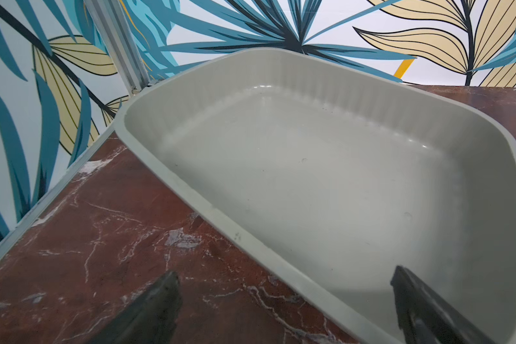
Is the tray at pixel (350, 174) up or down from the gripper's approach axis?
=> down
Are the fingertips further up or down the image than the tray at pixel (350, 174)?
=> down
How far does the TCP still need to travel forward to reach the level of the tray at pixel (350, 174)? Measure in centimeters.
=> 15.0
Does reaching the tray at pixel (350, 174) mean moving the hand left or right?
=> right
